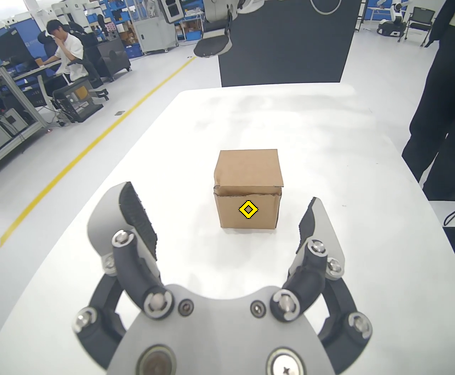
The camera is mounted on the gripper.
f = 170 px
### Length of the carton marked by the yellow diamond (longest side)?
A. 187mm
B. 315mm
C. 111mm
C

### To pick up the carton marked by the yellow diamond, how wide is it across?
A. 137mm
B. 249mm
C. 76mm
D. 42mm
C

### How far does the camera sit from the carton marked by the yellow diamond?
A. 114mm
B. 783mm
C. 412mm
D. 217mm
D

